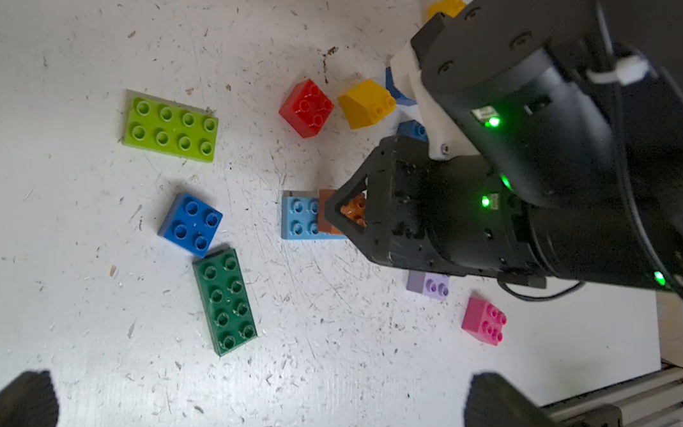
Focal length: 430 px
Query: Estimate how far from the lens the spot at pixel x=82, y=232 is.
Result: The camera sees the spot at pixel x=82, y=232 at a depth of 9.9 inches.
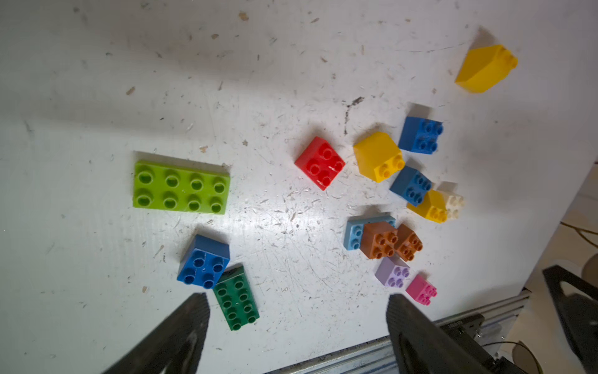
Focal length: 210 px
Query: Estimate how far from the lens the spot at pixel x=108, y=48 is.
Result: The camera sees the spot at pixel x=108, y=48 at a depth of 4.9 inches.
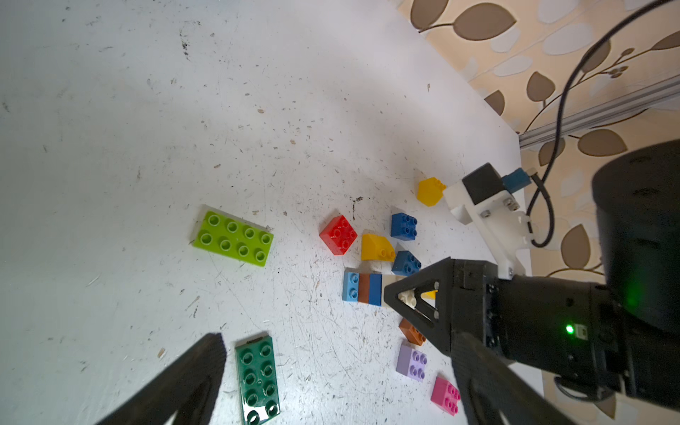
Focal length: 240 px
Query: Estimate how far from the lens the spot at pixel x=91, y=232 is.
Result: The camera sees the spot at pixel x=91, y=232 at a depth of 6.8 inches.
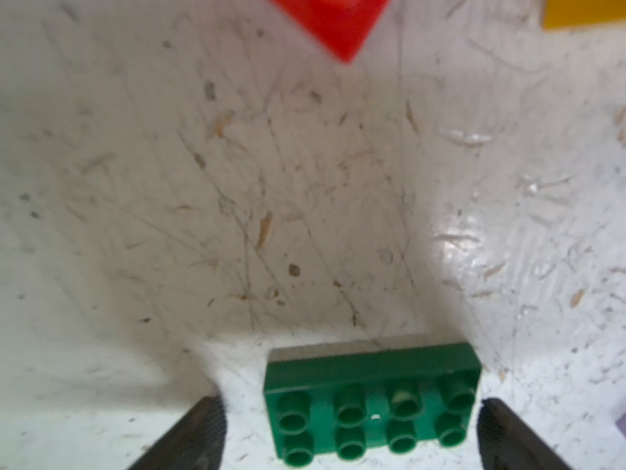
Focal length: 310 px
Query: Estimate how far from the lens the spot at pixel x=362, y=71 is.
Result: The camera sees the spot at pixel x=362, y=71 at a depth of 2.4 inches.
